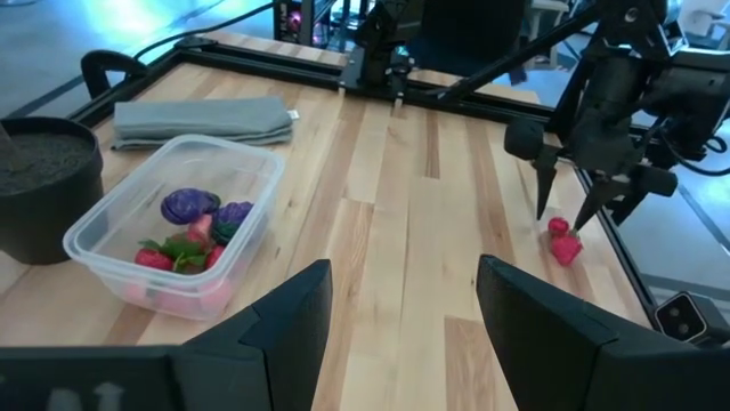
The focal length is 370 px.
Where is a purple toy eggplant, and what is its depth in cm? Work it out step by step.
Location: (188, 203)
Edge pixels: (190, 188), (190, 223)
Size in the image = 223 - 188 = 35 px
True size ≈ 3.6 cm
Distance = focal length * true size / size in the image = 370 * 3.6 / 35 = 38.1 cm
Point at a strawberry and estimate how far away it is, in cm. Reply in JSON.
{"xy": [155, 257], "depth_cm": 33.3}
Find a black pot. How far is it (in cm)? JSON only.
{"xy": [41, 210], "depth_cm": 29.8}
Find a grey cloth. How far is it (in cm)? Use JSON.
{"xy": [252, 120], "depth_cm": 55.5}
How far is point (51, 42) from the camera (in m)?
2.544
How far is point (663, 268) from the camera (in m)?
1.820
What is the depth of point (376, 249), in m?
0.422
